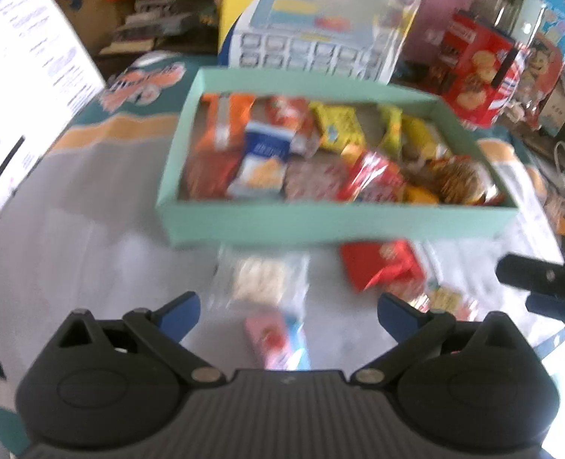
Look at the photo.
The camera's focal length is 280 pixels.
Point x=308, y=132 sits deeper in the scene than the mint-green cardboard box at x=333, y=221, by 0.105 metres.
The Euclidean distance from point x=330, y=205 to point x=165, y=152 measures 0.204 metres.
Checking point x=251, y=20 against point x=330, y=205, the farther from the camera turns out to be point x=251, y=20.
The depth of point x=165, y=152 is 0.292 metres.
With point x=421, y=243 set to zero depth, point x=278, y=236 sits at -0.038 metres.
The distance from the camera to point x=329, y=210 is 0.206 metres.
